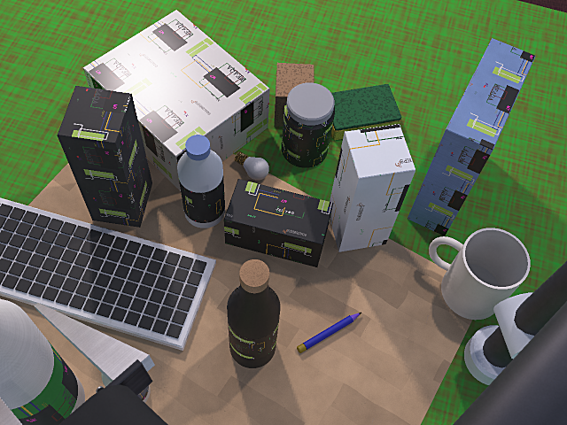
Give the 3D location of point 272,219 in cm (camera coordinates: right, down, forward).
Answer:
(-1.5, 0.9, 88.9)

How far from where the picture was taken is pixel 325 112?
3.012 feet

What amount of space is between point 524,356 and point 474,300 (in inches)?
22.13

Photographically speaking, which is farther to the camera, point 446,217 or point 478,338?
point 446,217

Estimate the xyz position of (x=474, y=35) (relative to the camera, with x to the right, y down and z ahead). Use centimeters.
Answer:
(32.8, -30.4, 116.6)

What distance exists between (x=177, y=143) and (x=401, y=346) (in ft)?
1.32

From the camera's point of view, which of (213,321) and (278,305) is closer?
(278,305)

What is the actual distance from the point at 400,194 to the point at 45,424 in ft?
1.61

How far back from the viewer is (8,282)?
88.8 cm

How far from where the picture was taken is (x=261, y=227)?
34.75 inches

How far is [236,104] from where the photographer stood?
37.41 inches

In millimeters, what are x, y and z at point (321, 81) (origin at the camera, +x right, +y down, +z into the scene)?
(61, -212, 1100)

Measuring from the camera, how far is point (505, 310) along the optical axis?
2.517ft

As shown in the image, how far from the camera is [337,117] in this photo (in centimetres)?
102.8

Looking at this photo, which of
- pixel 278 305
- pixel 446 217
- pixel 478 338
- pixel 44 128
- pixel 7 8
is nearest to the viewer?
pixel 278 305

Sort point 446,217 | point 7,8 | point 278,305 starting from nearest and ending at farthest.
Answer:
point 278,305
point 446,217
point 7,8

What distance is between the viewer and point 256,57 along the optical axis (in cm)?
111.9

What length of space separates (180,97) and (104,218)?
0.20 metres

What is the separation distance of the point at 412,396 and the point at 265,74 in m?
0.55

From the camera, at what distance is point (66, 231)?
92.8 centimetres

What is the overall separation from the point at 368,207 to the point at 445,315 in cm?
19.3

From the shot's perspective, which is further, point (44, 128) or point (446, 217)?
point (44, 128)

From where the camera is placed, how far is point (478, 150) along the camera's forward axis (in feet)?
2.60
